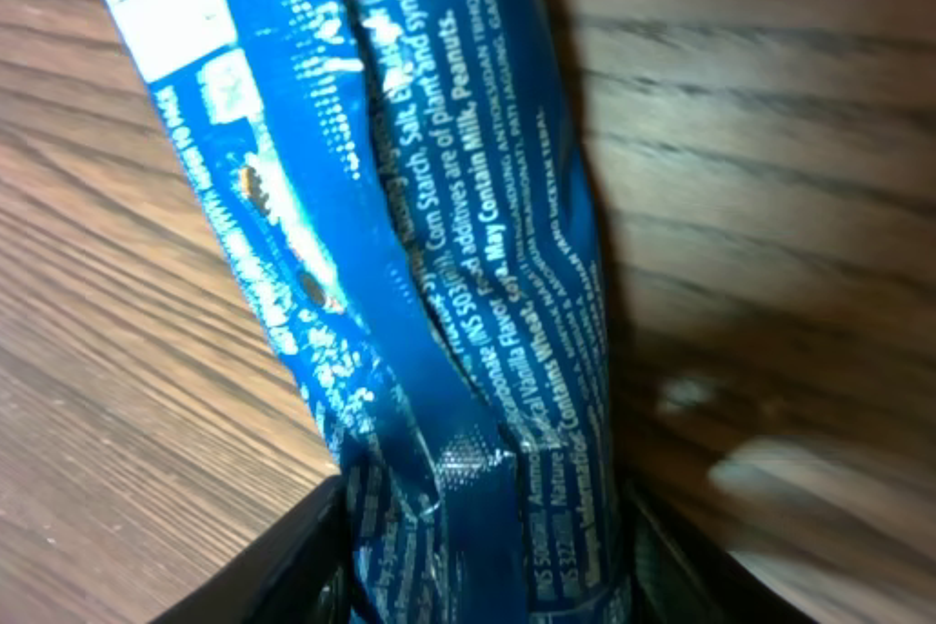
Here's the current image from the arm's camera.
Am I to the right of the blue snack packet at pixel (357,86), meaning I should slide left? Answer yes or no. Yes.
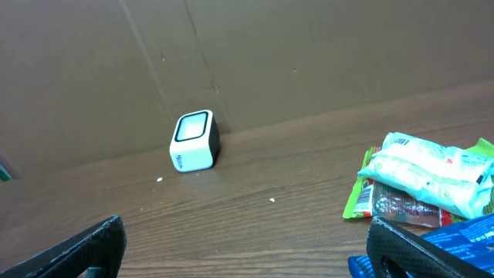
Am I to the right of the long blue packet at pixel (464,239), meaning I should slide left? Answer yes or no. No.
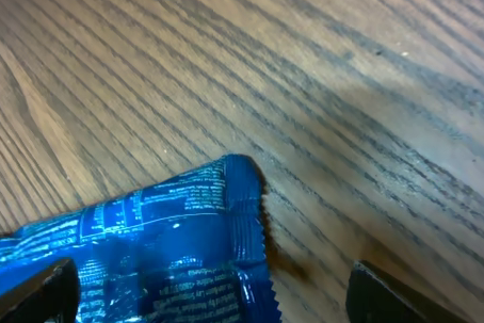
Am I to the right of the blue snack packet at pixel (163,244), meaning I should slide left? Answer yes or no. Yes.
